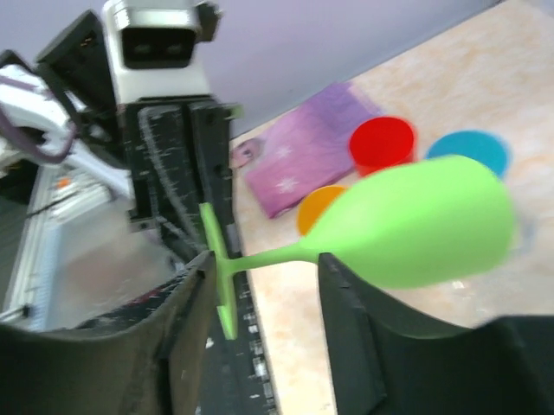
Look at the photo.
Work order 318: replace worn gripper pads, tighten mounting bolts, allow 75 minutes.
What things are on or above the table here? Cups, a cloth, a green goblet-shaped object and a robot arm
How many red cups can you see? There is one red cup.
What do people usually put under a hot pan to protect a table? A trivet or heatproof mat
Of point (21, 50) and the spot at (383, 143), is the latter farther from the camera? Nope.
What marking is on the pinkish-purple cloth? A pale star or flower shape
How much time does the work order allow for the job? 75 minutes
